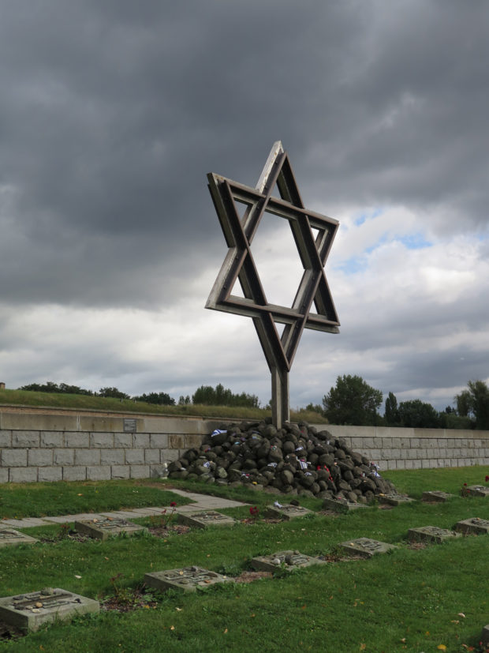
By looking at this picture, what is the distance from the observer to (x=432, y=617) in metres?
4.59

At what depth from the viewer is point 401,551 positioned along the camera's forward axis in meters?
6.55

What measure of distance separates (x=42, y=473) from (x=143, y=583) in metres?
5.70

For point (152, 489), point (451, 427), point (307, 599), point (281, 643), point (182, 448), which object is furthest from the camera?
point (451, 427)

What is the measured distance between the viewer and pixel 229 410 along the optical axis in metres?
28.1

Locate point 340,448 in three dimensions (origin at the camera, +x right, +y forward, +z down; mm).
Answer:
(2078, 13188, 2634)

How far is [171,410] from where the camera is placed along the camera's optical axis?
25.0 meters

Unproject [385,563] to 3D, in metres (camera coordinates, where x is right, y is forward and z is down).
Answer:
(1.39, 6.02, 2.34)

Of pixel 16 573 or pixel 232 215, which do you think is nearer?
pixel 16 573

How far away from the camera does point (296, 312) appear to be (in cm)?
1373

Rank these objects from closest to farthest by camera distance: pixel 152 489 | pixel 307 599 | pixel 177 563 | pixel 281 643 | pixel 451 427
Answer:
pixel 281 643
pixel 307 599
pixel 177 563
pixel 152 489
pixel 451 427

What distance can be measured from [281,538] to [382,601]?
7.38 feet

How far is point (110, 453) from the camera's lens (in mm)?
10930

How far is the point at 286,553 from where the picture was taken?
5.91 m

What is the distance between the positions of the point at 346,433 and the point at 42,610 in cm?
1255

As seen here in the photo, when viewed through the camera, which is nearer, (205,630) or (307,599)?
(205,630)

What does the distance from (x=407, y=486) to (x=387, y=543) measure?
6.59 metres

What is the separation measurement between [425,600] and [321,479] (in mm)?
6233

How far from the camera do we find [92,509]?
27.0 feet

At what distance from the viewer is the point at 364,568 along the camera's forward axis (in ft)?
18.9

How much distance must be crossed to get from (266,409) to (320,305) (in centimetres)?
1787

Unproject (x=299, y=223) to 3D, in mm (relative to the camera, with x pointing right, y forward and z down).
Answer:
(1262, 14000, -2360)

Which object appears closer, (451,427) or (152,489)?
(152,489)
